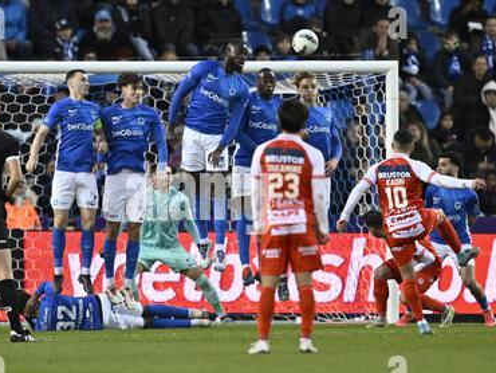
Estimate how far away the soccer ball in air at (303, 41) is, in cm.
1742.2
